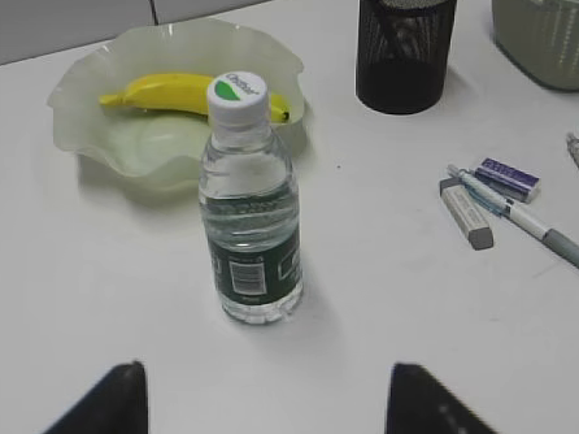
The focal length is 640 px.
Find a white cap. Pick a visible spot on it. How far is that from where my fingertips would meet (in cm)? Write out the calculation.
Where the fingertips would meet: pixel (265, 424), depth ≈ 12.0 cm
White cap: pixel (238, 95), depth ≈ 31.1 cm
Ahead = object depth − fingertip depth = 31.1 − 12.0 = 19.1 cm
Right of the fingertips ≈ -0.9 cm
Down from the fingertips ≈ -10.4 cm
Straight-line distance = √(ahead² + right² + down²) = √(19.1² + (-0.9)² + (-10.4)²) = 21.8 cm
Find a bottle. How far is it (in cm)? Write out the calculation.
Location: (248, 199)
Opposite edges: (199, 202), (296, 192)
Span in pixels = √((296 − 199)² + (202 − 192)²) = 98 px
Actual span ≈ 5.4 cm
Depth = focal length × actual span ÷ span in pixels = 640 × 5.4 ÷ 98 = 35.3 cm
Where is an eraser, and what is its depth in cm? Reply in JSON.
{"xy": [456, 199], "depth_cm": 47.9}
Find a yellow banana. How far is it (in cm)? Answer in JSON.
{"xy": [162, 91], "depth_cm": 56.6}
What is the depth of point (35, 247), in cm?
49.2
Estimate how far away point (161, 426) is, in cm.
38.3
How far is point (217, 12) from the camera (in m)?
0.719
